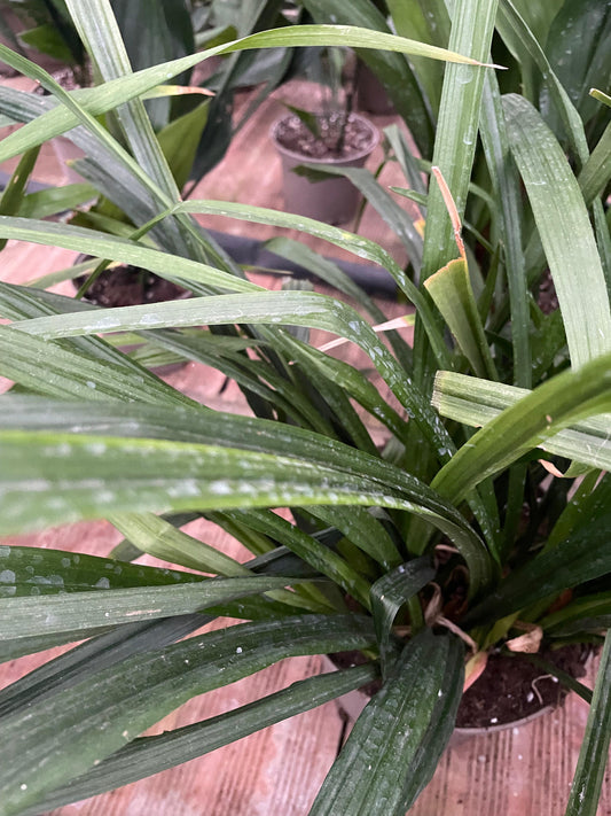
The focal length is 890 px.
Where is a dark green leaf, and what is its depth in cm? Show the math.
Location: (396, 599)
Edge pixels: (382, 671), (416, 558)
Span in pixels = sqrt((416 - 382)^2 + (671 - 558)^2) = 118 px
Physical span ≈ 6.5 cm
Depth = focal length * physical span / span in pixels = 890 * 6.5 / 118 = 49.0 cm
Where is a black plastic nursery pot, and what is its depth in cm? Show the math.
Location: (326, 189)
Edge pixels: (316, 219), (351, 114)
Span in pixels = sqrt((351 - 316)^2 + (219 - 114)^2) = 111 px
Physical span ≈ 12.5 cm
Depth = focal length * physical span / span in pixels = 890 * 12.5 / 111 = 100.2 cm
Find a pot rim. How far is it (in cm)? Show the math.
Location: (327, 158)
Edge pixels: (274, 144), (377, 144)
Span in pixels = 377 - 274 = 103 px
Physical span ≈ 12.0 cm
Depth = focal length * physical span / span in pixels = 890 * 12.0 / 103 = 103.7 cm
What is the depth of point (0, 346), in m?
0.427
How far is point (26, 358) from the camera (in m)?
0.431
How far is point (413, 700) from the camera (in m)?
0.480
